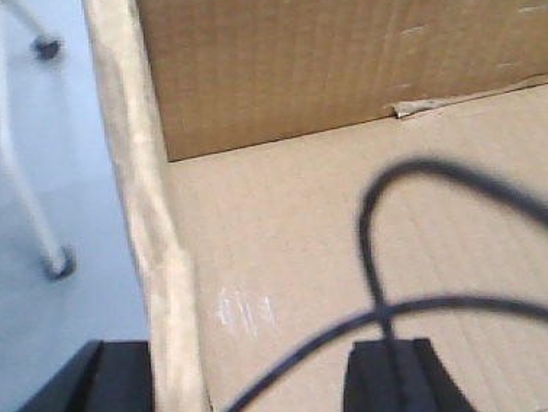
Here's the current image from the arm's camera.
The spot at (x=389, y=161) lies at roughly 36.6 centimeters from the camera.
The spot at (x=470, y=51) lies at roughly 32.8 centimeters from the camera.
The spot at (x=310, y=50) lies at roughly 29.9 centimeters from the camera.
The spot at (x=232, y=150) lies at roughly 35.1 centimeters from the camera.
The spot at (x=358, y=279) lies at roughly 33.4 centimeters from the camera.
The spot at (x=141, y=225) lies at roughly 12.7 centimeters from the camera.
